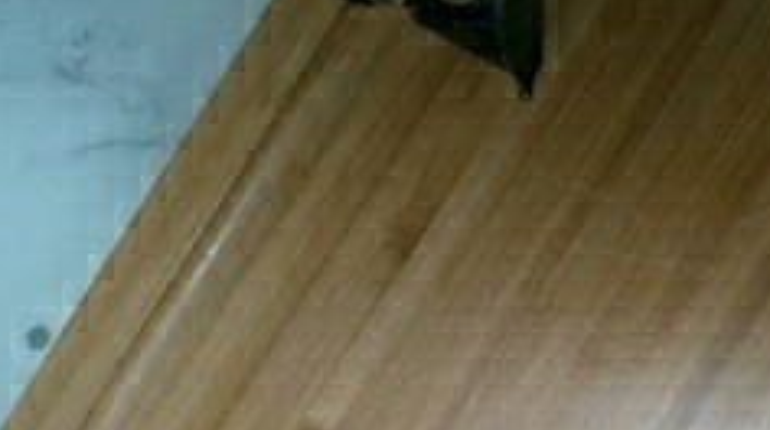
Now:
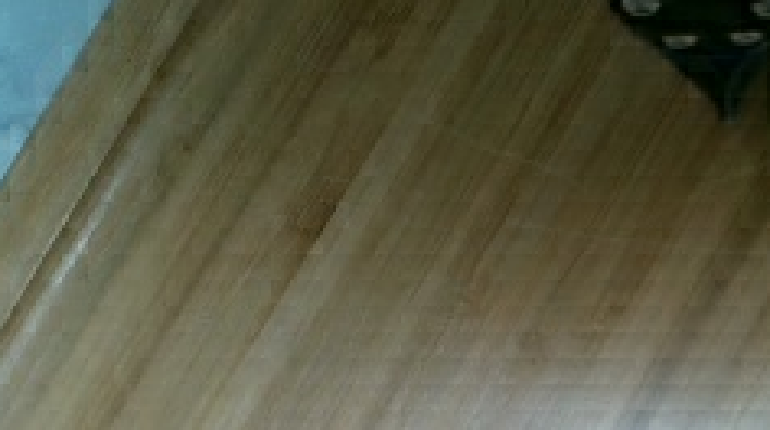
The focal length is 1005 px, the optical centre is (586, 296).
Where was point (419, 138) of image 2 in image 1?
[499, 171]
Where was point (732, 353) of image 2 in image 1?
[766, 368]
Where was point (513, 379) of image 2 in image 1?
[574, 383]
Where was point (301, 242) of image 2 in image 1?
[396, 258]
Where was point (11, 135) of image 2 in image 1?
[155, 149]
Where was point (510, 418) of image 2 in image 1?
[570, 417]
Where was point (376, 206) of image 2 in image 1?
[461, 229]
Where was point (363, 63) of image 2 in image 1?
[454, 104]
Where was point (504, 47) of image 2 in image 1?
[576, 93]
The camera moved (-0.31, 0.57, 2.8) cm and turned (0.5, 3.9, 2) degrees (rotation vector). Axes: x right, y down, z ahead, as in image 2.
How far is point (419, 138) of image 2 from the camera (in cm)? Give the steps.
Match in image 1: (499, 171)
Lens distortion: small
Without the rotation = (499, 171) rotated by (-0.5, -3.9, -2) degrees = (425, 183)
Shift in y = 183 − 138 = 45 px
Pixels from centre = 183 − 296 = -113 px
Depth = (focal length × move down − pixels from centre × move ahead) / shift = (1005 × 0.57 − (-113) × 2.8) / 45 = (572.85 − (-316.4)) / 45 = 889.25 / 45 = 19.8 cm
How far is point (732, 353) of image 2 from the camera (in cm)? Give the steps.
Match in image 1: (766, 368)
Lens distortion: small
Without the rotation = (766, 368) rotated by (-0.5, -3.9, -2) degrees = (699, 371)
Shift in x = 699 − 732 = -33 px
Pixels from centre = 699 − 586 = 113 px
Depth = (focal length × move right − pixels from centre × move ahead) / shift = (1005 × (-0.31) − 113 × 2.8) / (-33) = (-311.55 − 316.4) / (-33) = -627.95 / (-33) = 19.0 cm
